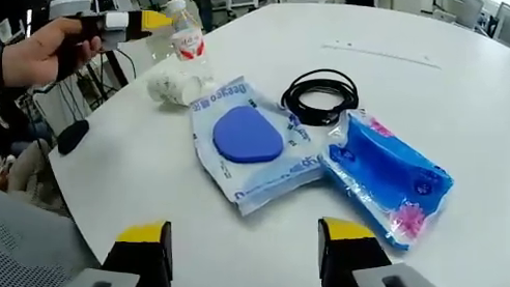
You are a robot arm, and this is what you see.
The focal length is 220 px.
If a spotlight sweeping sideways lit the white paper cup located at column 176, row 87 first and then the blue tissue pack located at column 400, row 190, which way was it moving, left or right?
right
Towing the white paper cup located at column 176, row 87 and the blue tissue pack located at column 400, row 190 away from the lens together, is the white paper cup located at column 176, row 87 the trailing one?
no
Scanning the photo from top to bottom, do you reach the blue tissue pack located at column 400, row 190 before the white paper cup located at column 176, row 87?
no
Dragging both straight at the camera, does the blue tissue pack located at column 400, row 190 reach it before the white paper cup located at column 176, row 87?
yes
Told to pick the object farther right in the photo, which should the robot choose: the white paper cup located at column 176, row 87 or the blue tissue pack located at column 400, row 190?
the blue tissue pack
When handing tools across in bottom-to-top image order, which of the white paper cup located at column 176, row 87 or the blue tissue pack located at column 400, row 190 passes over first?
the blue tissue pack
